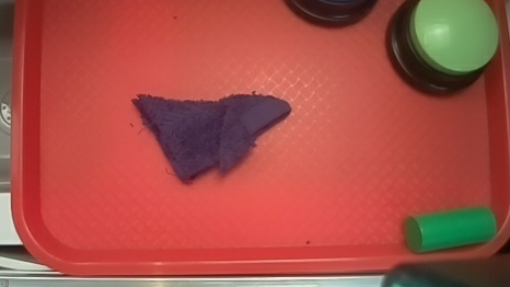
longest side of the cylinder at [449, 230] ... 0.071 m
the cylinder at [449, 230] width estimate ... 0.028 m
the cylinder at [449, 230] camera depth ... 0.268 m
